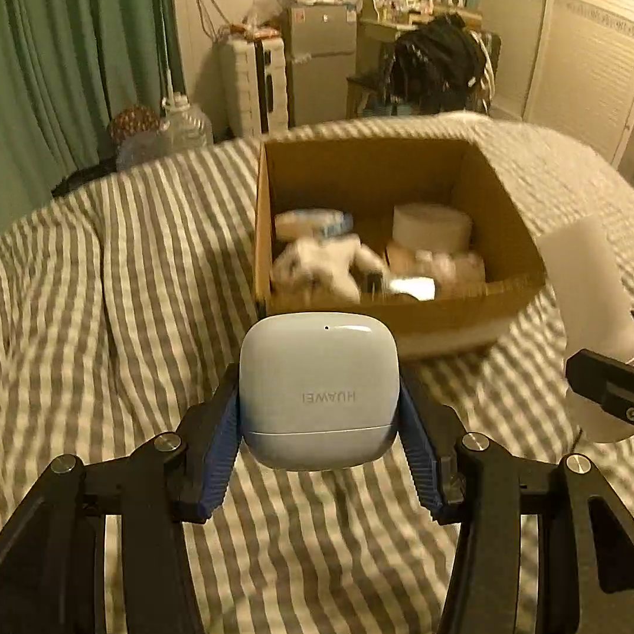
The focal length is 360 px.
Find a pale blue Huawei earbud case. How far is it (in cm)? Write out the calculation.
Location: (319, 389)
Opposite edges: (238, 392), (399, 392)
Apparent span = 399 - 238 = 161 px
Real span: about 4.5 cm
Distance = focal length * real span / apparent span = 360 * 4.5 / 161 = 10.1 cm
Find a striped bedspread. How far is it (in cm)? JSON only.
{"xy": [39, 350], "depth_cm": 21.8}
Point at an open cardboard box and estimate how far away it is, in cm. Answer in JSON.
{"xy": [499, 208], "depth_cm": 29.8}
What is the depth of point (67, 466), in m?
0.06
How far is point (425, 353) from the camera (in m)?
0.29
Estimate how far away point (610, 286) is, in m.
0.12
